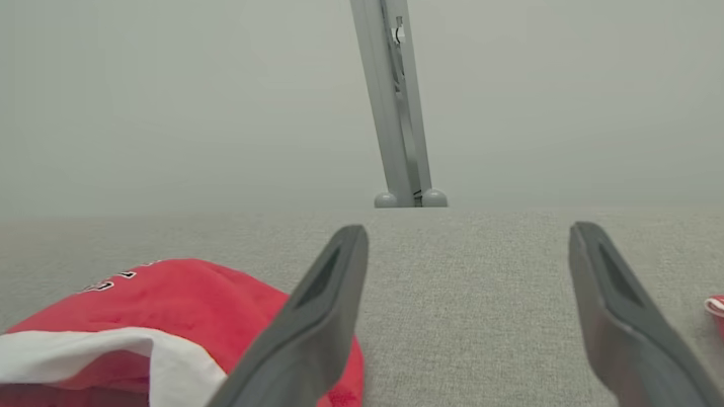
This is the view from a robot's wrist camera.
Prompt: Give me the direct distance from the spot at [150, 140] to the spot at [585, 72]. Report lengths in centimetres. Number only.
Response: 69.1

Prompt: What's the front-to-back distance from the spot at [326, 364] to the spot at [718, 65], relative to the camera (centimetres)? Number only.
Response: 44.8

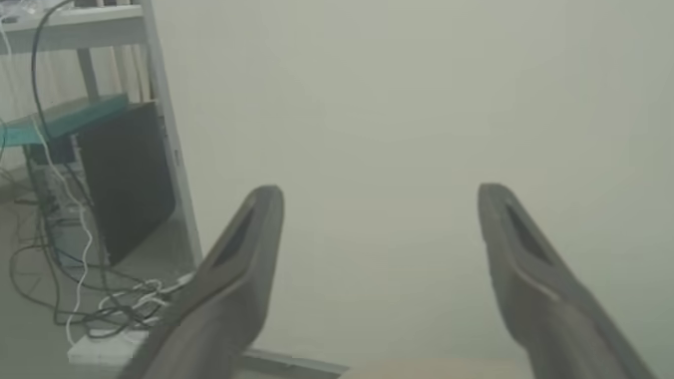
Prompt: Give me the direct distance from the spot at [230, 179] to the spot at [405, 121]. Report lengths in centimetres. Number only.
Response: 33.4

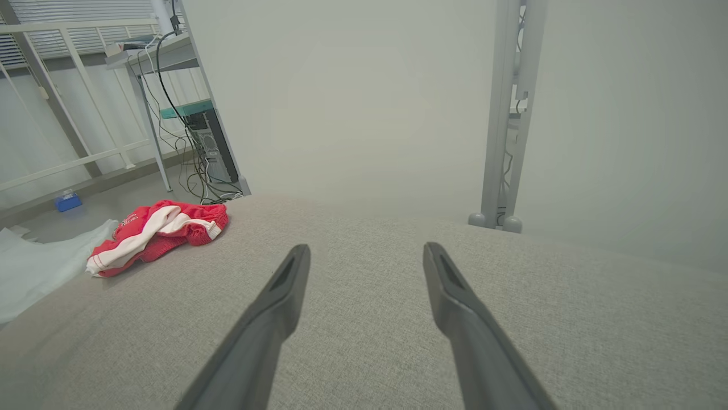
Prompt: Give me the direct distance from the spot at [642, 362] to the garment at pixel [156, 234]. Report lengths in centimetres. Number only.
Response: 56.5

